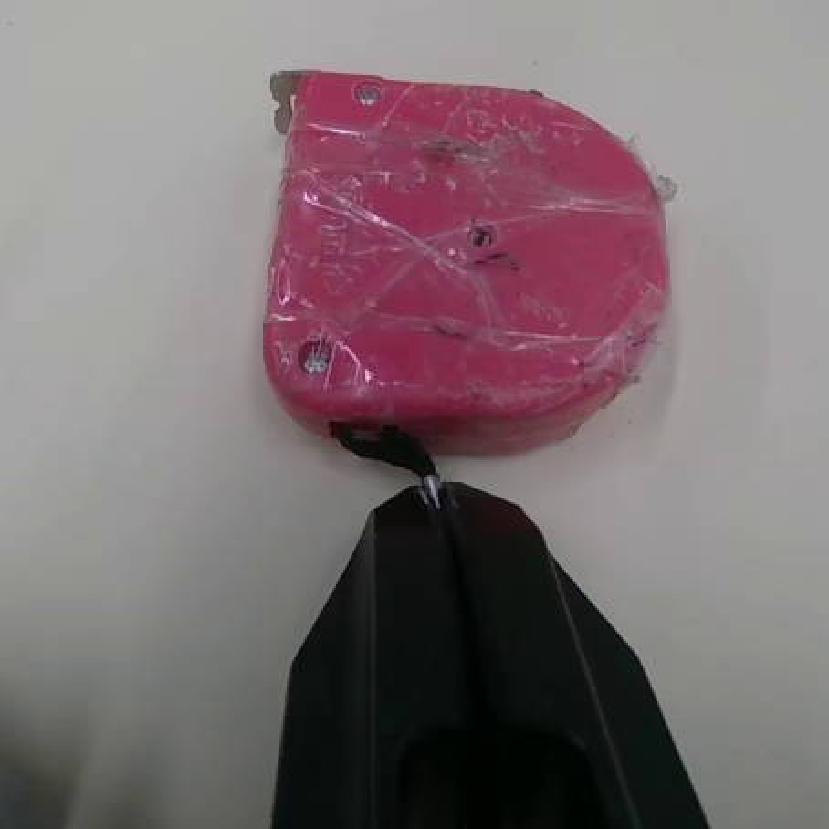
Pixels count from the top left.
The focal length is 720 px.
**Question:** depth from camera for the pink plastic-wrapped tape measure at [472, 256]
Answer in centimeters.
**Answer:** 10.2 cm.

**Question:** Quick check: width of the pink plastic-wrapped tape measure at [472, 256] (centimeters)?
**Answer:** 5.7 cm.

